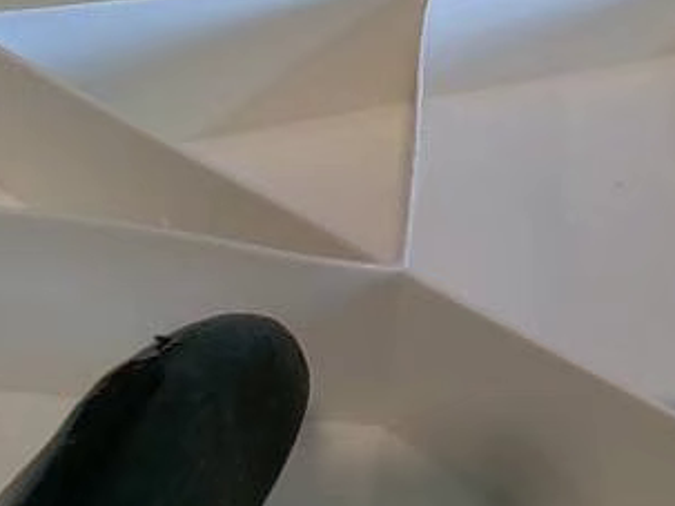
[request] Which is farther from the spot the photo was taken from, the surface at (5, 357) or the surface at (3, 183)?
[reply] surface at (3, 183)
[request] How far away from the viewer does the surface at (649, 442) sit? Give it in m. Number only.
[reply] 0.121
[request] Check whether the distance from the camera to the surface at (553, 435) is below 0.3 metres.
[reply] Yes
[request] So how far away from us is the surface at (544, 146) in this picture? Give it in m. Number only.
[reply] 0.227
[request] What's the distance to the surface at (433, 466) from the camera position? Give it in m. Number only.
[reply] 0.154
